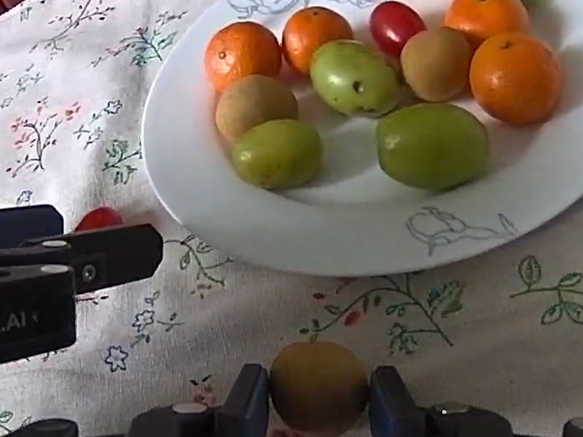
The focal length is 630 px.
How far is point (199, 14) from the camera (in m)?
0.330
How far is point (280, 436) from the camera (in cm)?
17.9
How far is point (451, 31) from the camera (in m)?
0.218
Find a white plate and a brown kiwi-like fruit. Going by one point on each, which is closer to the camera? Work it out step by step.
White plate: at (351, 223), depth ≈ 20.4 cm
Brown kiwi-like fruit: at (318, 383), depth ≈ 13.6 cm
Depths: 13.6 < 20.4
Answer: brown kiwi-like fruit
